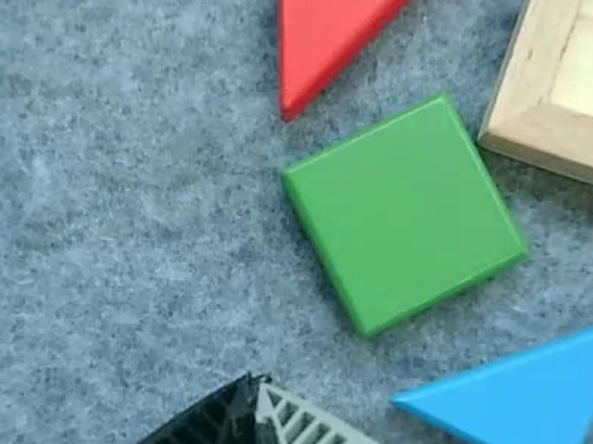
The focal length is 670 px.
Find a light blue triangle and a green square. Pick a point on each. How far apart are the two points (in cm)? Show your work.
Light blue triangle: pixel (531, 395), depth ≈ 12.3 cm
Green square: pixel (404, 215), depth ≈ 12.5 cm
Gap across the image ≈ 4.0 cm
Depth gap = 12.5 - 12.3 = 0.2 cm
Distance = √(gap across the image² + depth gap²) = √(4.0² + 0.2²) = 4.0 cm
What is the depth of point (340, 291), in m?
0.126
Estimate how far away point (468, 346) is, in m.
0.133
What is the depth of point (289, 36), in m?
0.129
